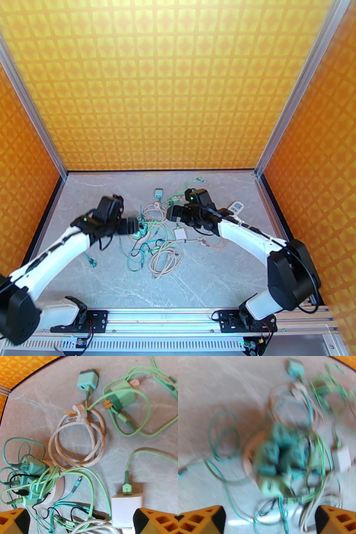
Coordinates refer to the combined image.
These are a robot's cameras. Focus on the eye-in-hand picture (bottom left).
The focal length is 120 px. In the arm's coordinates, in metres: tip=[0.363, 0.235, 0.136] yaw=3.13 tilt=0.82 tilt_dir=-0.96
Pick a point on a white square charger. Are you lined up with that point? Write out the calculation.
White square charger: at (126, 505)
Spot straight below the gripper: (122, 490)
Error right in the image ≈ 0.014 m
Error up in the image ≈ -0.019 m
Image right, in the arm's axes = (cos(yaw), sin(yaw)) = (cos(3.13), sin(3.13)) = (-1.000, 0.012)
Image up, in the arm's axes = (-sin(yaw), cos(yaw)) = (-0.012, -1.000)
Move = error right × image right + error up × image up = 0.014 × (-1.000, 0.012) + (-0.019) × (-0.012, -1.000) = (-0.014, 0.019) m
New position = tip + move = (0.363, 0.235) + (-0.014, 0.019) = (0.349, 0.254) m
Distance to move = √((-0.014)² + 0.019²) = 0.024 m
Lined up (within 0.02 m)? 0.024 ≥ 0.02, so no
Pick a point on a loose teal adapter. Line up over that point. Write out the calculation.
Loose teal adapter: at (87, 380)
Spot straight below the gripper: (122, 490)
Error right in the image ≈ -0.045 m
Error up in the image ≈ 0.215 m
Image right, in the arm's axes = (cos(yaw), sin(yaw)) = (cos(3.13), sin(3.13)) = (-1.000, 0.012)
Image up, in the arm's axes = (-sin(yaw), cos(yaw)) = (-0.012, -1.000)
Move = error right × image right + error up × image up = -0.045 × (-1.000, 0.012) + 0.215 × (-0.012, -1.000) = (0.042, -0.216) m
New position = tip + move = (0.363, 0.235) + (0.042, -0.216) = (0.405, 0.019) m
Distance to move = √(0.042² + (-0.216)²) = 0.220 m
Already lined up (within 0.02 m)? 0.220 ≥ 0.02, so no
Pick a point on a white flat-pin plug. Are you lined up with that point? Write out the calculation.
White flat-pin plug: at (77, 414)
Spot straight below the gripper: (122, 490)
Error right in the image ≈ -0.077 m
Error up in the image ≈ 0.146 m
Image right, in the arm's axes = (cos(yaw), sin(yaw)) = (cos(3.13), sin(3.13)) = (-1.000, 0.012)
Image up, in the arm's axes = (-sin(yaw), cos(yaw)) = (-0.012, -1.000)
Move = error right × image right + error up × image up = -0.077 × (-1.000, 0.012) + 0.146 × (-0.012, -1.000) = (0.075, -0.147) m
New position = tip + move = (0.363, 0.235) + (0.075, -0.147) = (0.438, 0.088) m
Distance to move = √(0.075² + (-0.147)²) = 0.165 m
Lined up (within 0.02 m)? 0.165 ≥ 0.02, so no
